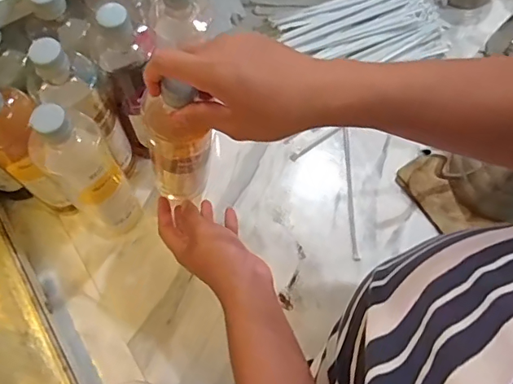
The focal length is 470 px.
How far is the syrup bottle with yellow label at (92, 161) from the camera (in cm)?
51.8
